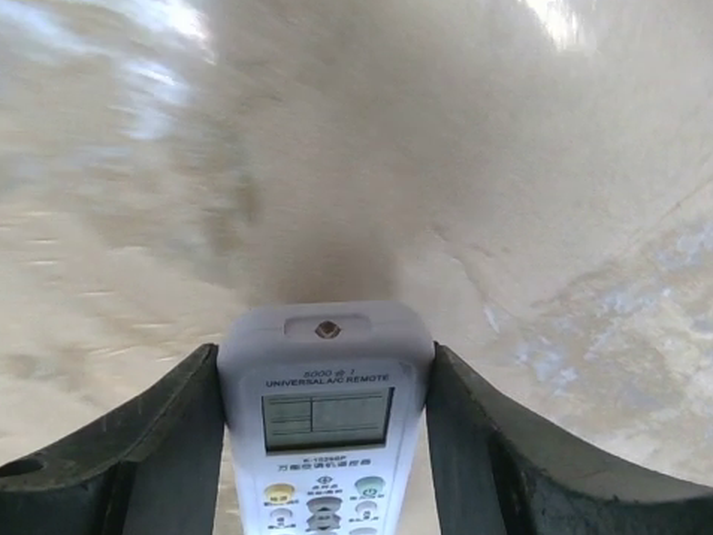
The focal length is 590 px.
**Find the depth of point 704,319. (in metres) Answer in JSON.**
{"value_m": 0.187}

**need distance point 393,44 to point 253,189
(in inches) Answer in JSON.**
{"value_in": 2.0}

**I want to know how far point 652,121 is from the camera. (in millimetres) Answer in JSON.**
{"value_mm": 149}

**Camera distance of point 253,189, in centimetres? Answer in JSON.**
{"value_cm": 15.5}

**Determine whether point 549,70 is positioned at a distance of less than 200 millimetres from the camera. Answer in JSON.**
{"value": true}

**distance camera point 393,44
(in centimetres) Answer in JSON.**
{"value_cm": 13.6}

